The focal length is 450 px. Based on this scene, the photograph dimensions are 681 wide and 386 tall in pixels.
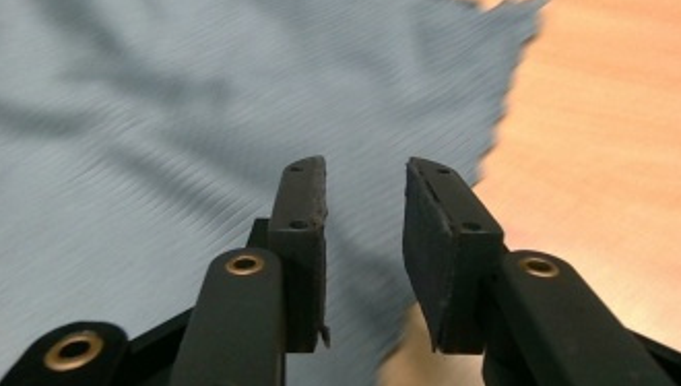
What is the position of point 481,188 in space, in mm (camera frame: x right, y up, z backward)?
(42, 1, -134)

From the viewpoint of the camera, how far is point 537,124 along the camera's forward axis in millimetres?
144

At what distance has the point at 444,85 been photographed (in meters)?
0.16

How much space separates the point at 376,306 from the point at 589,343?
2.69 inches

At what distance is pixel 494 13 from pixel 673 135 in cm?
7.7

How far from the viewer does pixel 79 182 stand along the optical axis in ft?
0.51

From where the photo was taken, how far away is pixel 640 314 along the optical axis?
111 millimetres

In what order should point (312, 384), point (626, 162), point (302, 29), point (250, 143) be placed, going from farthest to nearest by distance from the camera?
point (302, 29) → point (250, 143) → point (626, 162) → point (312, 384)

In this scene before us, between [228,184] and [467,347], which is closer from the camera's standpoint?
[467,347]

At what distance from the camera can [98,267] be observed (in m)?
0.14

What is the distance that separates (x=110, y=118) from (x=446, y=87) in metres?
0.13

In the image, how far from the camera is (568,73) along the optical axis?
0.506 ft

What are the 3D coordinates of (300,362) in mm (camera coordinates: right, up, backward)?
(-10, -43, -114)

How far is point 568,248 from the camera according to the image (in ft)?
0.40

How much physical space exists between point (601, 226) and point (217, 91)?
13.5cm

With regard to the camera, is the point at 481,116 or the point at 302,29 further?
the point at 302,29

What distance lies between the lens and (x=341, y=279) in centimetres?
12.5
